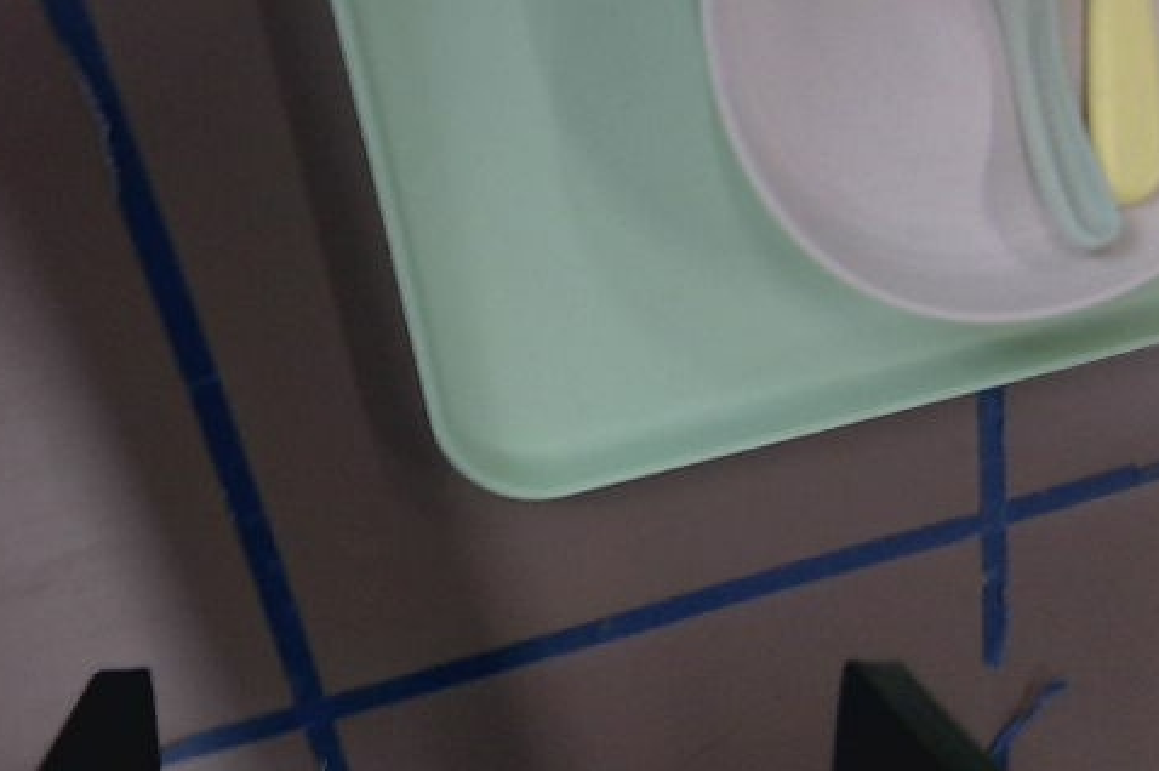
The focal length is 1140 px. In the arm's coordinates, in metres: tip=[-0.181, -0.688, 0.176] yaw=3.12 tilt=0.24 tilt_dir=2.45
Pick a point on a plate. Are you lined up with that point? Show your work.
Plate: pixel (854, 35)
Going straight down, the gripper lands at: (347, 345)
Gap right in the picture ≈ 0.144 m
Gap up in the picture ≈ 0.080 m
Picture right, in the arm's axes = (cos(yaw), sin(yaw)) = (cos(3.12), sin(3.12)) = (-1.000, 0.022)
Picture up, in the arm's axes = (-sin(yaw), cos(yaw)) = (-0.022, -1.000)
Move = gap right · picture right + gap up · picture up = 0.144 · (-1.000, 0.022) + 0.080 · (-0.022, -1.000) = (-0.146, -0.077) m
Target = tip + move = (-0.181, -0.688) + (-0.146, -0.077) = (-0.327, -0.765) m
Length of the move = √((-0.146)² + (-0.077)²) = 0.165 m
Lined up (within 0.02 m)? 0.165 ≥ 0.02, so no
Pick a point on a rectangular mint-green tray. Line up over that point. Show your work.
Rectangular mint-green tray: pixel (617, 316)
Going straight down, the gripper lands at: (347, 345)
Gap right in the picture ≈ 0.080 m
Gap up in the picture ≈ 0.003 m
Picture right, in the arm's axes = (cos(yaw), sin(yaw)) = (cos(3.12), sin(3.12)) = (-1.000, 0.022)
Picture up, in the arm's axes = (-sin(yaw), cos(yaw)) = (-0.022, -1.000)
Move = gap right · picture right + gap up · picture up = 0.080 · (-1.000, 0.022) + 0.003 · (-0.022, -1.000) = (-0.080, -0.001) m
Target = tip + move = (-0.181, -0.688) + (-0.080, -0.001) = (-0.261, -0.689) m
Length of the move = √((-0.080)² + (-0.001)²) = 0.080 m
Already lined up (within 0.02 m)? 0.080 ≥ 0.02, so no
